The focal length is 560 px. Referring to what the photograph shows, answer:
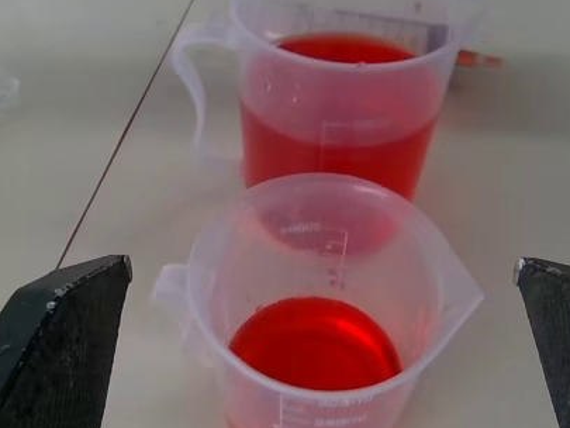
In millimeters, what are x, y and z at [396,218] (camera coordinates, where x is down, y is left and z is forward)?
(2, -35, 175)

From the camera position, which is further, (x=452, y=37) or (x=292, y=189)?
(x=452, y=37)

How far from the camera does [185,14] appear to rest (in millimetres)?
416

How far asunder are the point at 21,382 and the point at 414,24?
23.0 centimetres

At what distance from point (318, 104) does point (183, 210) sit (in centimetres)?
11.0

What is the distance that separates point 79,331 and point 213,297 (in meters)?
0.106

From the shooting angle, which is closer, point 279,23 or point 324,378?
point 324,378

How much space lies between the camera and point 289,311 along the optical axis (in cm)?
21.2

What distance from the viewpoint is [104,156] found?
1.017ft

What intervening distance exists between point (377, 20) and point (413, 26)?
19 millimetres

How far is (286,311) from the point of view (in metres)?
0.211

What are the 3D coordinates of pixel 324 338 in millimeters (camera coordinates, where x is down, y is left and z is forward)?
(49, -15, 216)

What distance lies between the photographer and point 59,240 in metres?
0.269

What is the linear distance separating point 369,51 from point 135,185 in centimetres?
13.7

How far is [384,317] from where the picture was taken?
0.207 m

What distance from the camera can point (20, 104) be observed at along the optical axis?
13.25 inches

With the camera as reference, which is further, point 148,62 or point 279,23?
point 148,62

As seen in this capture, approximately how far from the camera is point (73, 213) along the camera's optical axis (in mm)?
281

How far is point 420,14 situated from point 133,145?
0.552 feet

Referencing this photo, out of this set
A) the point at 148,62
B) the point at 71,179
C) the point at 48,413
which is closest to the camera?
the point at 48,413

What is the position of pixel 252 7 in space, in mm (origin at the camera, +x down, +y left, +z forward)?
(-87, 14, 237)

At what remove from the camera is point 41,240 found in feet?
0.882

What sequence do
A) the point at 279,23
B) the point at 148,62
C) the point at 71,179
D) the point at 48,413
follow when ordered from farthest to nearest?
the point at 148,62 → the point at 71,179 → the point at 279,23 → the point at 48,413
